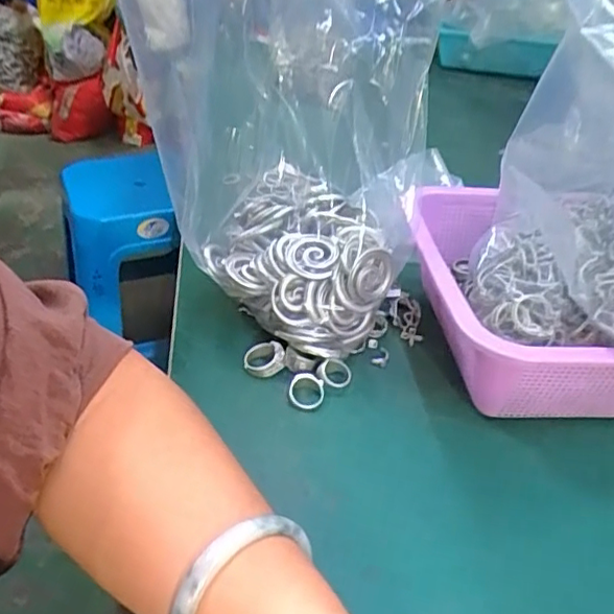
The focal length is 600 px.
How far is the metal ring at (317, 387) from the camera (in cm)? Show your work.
Opposite edges: (306, 372), (306, 411)
Physical span ≈ 2.5 cm
Span in pixels = 411 - 372 = 39 px
Distance = focal length * physical span / span in pixels = 600 * 2.5 / 39 = 38.5 cm
